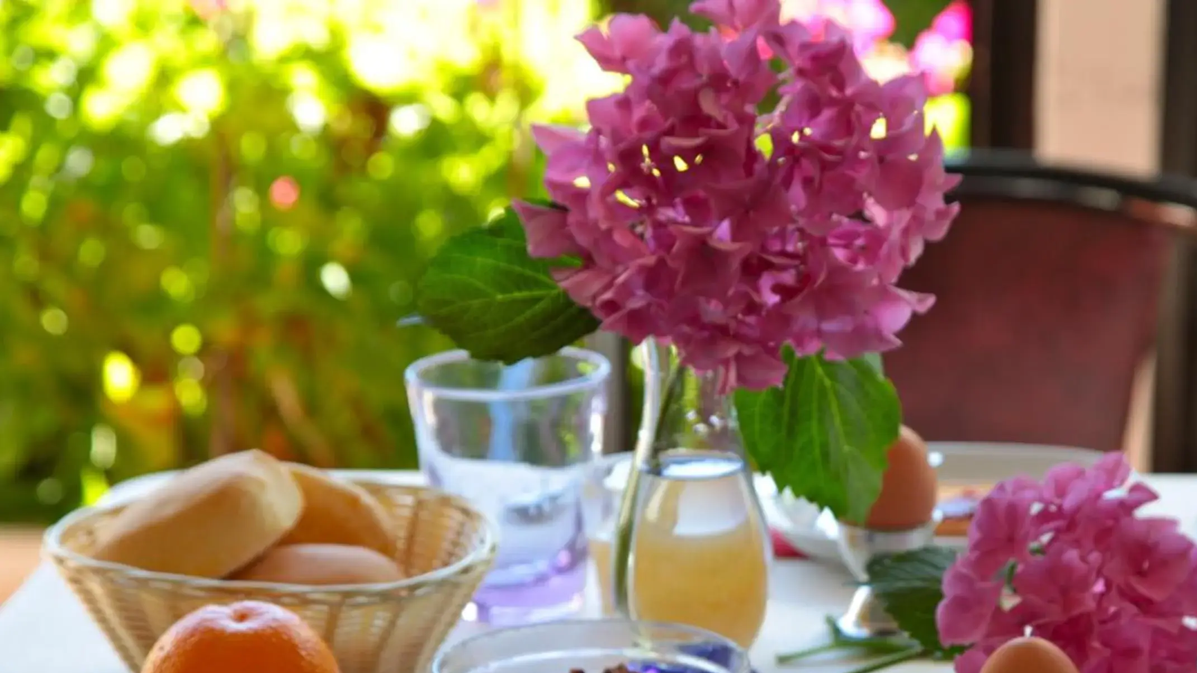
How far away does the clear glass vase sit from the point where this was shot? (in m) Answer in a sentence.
The scene depth at the clear glass vase is 1.30m.
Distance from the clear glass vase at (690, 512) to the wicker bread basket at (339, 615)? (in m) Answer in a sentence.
The 3D distance between the wicker bread basket at (339, 615) and the clear glass vase at (690, 512) comes to 0.17m.
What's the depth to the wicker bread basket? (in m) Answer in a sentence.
The estimated depth of the wicker bread basket from the camera is 1.26m.
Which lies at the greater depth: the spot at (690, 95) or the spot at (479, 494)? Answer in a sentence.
Out of the spot at (690, 95) and the spot at (479, 494), the one further from the camera is the spot at (479, 494).
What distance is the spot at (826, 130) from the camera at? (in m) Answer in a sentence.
Relative to the camera, the spot at (826, 130) sits at a depth of 1.19m.
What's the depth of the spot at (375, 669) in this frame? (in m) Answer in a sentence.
In camera coordinates, the spot at (375, 669) has a depth of 1.29m.
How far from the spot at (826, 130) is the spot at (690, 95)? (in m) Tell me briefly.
Straight-line distance, the spot at (690, 95) to the spot at (826, 130): 0.06m.
